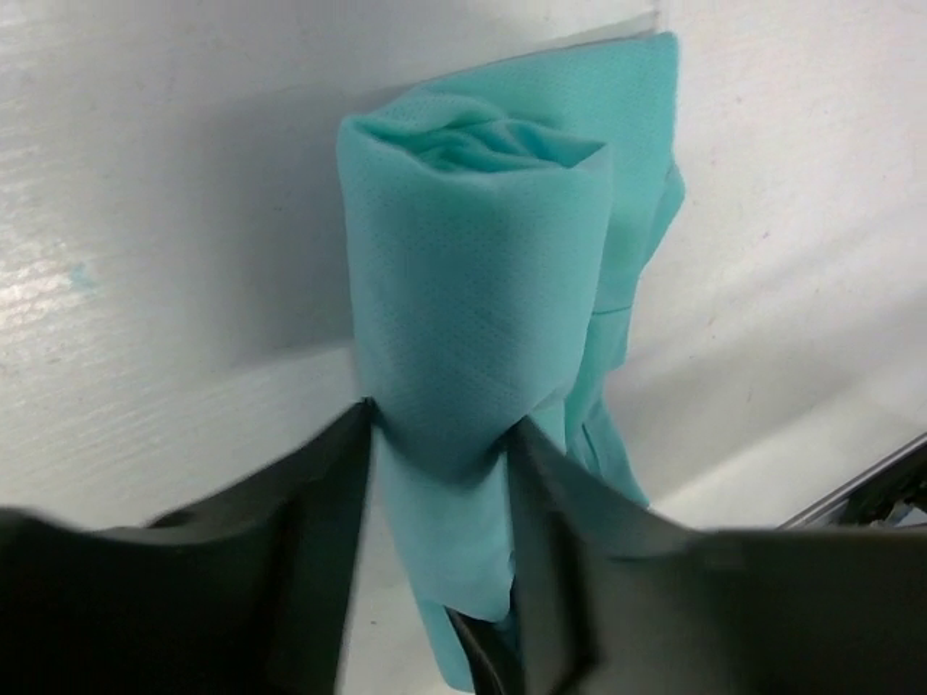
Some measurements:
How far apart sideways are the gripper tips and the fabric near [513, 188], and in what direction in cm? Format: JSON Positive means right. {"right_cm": 1.6}
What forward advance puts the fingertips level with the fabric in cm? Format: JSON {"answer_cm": 1.0}
